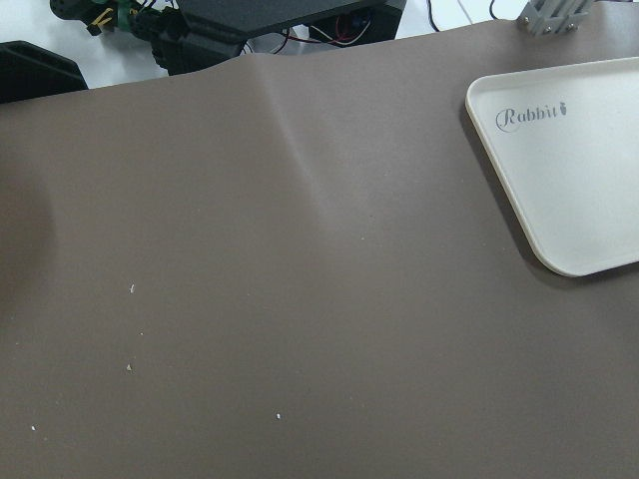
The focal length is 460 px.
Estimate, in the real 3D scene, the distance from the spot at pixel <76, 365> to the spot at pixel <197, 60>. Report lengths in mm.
Estimated: 309 mm.
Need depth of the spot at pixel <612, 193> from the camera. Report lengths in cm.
45.1 cm.
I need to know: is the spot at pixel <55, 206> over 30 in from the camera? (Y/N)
N
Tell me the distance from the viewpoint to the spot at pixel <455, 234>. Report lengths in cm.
It's about 41.4 cm away.
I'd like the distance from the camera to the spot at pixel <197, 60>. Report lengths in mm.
Somewhere near 469 mm.
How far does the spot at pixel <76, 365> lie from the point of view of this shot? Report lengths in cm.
I'd estimate 33.3 cm.
